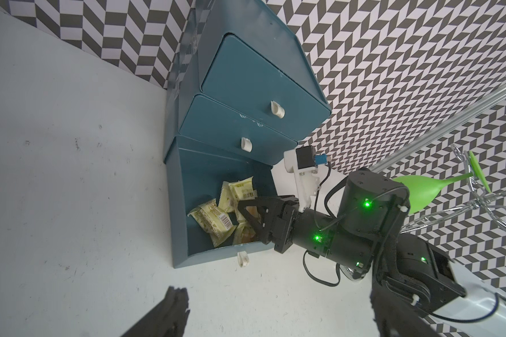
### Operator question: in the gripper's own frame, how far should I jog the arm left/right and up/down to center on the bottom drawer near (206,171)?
left 120 millimeters; down 71 millimeters

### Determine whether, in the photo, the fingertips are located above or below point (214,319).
above

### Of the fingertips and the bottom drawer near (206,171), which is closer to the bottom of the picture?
the fingertips

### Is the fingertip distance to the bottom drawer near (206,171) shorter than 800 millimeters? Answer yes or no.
yes

